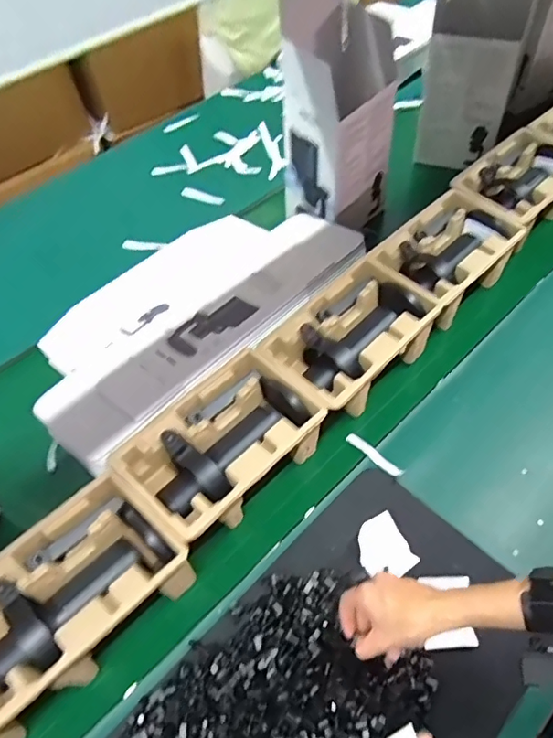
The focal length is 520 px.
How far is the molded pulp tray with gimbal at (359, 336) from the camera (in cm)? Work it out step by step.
Endpoints: (300, 394), (412, 282)
Actual size ≈ 22.3 cm
Size in pixels = √((412 − 300)² + (394 − 282)²) = 158 px
Depth = focal length × actual size / size in pixels = 520 × 22.3 / 158 = 73.4 cm
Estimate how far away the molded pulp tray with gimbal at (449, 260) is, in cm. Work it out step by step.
Endpoints: (436, 319), (526, 236)
Actual size ≈ 19.3 cm
Size in pixels = √((526 − 436)² + (319 − 236)²) = 122 px
Depth = focal length × actual size / size in pixels = 520 × 19.3 / 122 = 82.3 cm
